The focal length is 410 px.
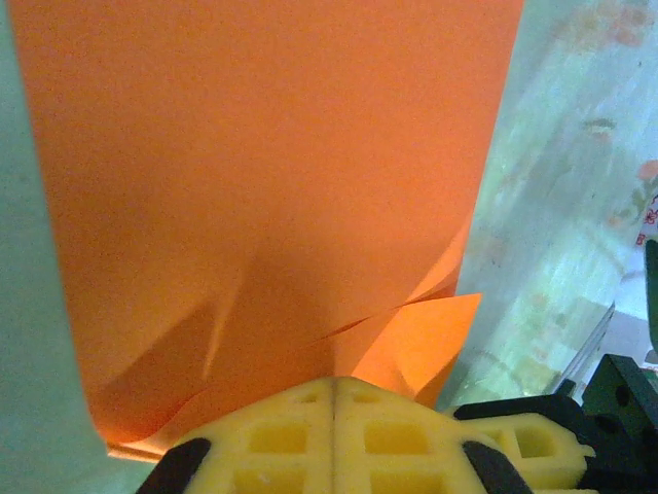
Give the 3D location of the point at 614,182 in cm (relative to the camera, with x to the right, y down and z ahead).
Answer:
(19.6, -4.4, 27.5)

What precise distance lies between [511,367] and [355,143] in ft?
0.650

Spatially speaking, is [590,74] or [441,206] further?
[590,74]

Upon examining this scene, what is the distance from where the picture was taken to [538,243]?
184 millimetres

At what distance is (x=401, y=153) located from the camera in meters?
0.085

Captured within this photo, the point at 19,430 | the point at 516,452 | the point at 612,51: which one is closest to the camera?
the point at 19,430

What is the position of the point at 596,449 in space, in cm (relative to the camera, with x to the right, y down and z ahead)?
(7.8, 5.9, 11.7)

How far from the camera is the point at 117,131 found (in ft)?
0.148

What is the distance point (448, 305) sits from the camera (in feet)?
0.424

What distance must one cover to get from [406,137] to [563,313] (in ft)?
0.878

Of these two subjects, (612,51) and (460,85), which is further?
(612,51)

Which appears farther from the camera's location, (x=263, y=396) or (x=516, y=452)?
(x=516, y=452)

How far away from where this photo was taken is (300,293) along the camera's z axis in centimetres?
7.7

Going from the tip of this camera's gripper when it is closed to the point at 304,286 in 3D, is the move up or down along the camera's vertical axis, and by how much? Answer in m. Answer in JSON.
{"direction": "up", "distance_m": 0.022}

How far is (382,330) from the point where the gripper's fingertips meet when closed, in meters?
0.017

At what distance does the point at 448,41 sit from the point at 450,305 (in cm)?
7.8

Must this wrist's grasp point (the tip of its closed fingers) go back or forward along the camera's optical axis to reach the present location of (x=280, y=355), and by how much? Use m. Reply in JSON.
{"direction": "back", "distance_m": 0.017}

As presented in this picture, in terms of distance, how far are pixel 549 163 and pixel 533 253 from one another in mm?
44

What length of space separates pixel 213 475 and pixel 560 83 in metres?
0.157

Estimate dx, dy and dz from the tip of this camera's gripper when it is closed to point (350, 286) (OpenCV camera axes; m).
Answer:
(0.003, -0.021, -0.008)

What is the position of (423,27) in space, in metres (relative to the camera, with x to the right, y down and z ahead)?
(0.018, -0.042, 0.077)

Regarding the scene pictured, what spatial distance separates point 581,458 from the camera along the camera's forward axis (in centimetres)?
11.4

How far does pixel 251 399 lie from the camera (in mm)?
76

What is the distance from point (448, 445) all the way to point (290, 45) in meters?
0.064

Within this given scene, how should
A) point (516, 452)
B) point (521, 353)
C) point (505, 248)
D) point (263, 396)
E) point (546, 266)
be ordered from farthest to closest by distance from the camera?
point (521, 353) > point (546, 266) > point (505, 248) > point (516, 452) > point (263, 396)

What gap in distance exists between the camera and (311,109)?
0.064 metres

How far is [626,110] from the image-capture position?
230 mm
